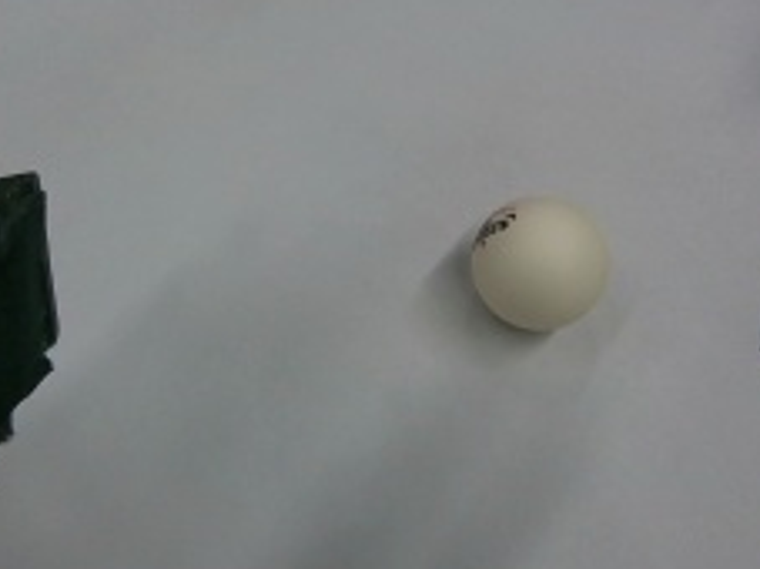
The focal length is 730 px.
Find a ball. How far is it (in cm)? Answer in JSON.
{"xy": [537, 262], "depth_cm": 20.3}
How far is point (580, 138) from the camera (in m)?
0.279
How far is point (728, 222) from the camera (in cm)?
25.7
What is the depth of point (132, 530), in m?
0.190
